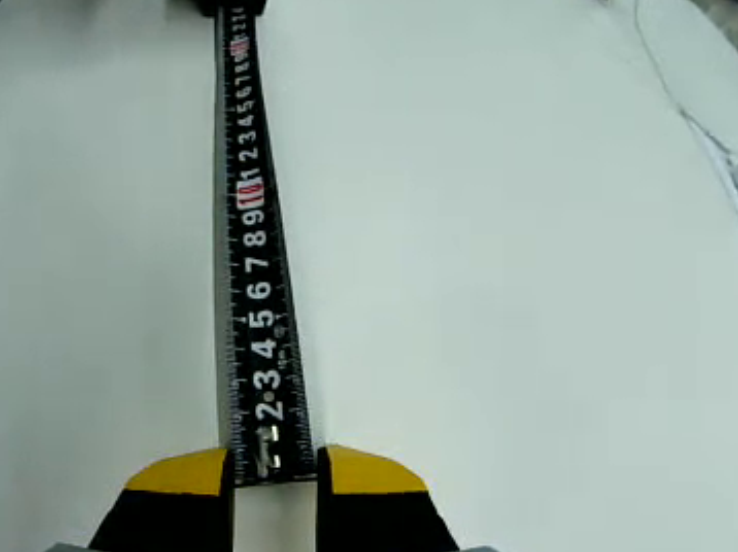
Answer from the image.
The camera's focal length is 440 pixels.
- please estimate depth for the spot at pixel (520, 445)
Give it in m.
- 0.154m.
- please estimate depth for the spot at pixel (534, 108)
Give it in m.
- 0.239m.
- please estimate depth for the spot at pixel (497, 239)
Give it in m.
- 0.190m.
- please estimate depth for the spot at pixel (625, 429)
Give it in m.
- 0.166m.
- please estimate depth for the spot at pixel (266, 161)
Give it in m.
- 0.167m.
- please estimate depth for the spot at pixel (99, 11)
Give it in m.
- 0.206m.
